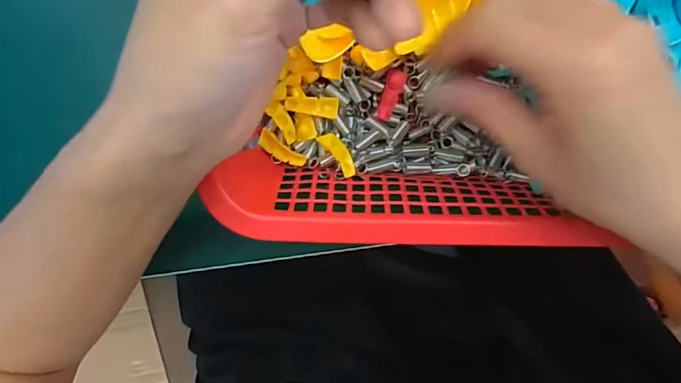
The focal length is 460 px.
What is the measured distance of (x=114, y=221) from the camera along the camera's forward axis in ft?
0.616

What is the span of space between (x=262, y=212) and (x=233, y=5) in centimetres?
11.9

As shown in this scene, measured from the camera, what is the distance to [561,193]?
0.184 meters

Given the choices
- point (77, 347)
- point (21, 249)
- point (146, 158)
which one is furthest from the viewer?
point (77, 347)

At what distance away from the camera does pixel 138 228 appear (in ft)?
0.635

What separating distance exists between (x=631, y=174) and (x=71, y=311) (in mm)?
247

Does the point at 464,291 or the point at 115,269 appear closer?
the point at 115,269

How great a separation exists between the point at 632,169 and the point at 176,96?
0.156 meters

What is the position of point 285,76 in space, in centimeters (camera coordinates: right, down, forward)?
(-3.0, -6.4, 25.4)

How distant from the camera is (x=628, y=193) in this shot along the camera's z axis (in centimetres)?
16.9

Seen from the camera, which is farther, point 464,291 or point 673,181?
point 464,291

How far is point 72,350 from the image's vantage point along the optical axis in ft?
0.791

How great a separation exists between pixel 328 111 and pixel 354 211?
0.066 metres

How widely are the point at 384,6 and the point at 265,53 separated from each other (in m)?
0.044

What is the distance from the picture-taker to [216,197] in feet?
0.723

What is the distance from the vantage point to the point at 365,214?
0.753 feet

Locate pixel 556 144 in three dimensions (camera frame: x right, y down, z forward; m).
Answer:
(0.081, -0.018, 0.173)

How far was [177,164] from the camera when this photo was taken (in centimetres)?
16.0

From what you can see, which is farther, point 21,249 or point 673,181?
point 21,249

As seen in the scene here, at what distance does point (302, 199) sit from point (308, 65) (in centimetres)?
7.4

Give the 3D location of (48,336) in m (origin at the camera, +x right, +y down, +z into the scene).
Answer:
(-0.140, 0.070, 0.219)

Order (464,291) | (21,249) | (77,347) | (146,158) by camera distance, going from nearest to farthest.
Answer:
(146,158) < (21,249) < (77,347) < (464,291)

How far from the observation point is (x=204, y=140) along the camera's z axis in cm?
15.9
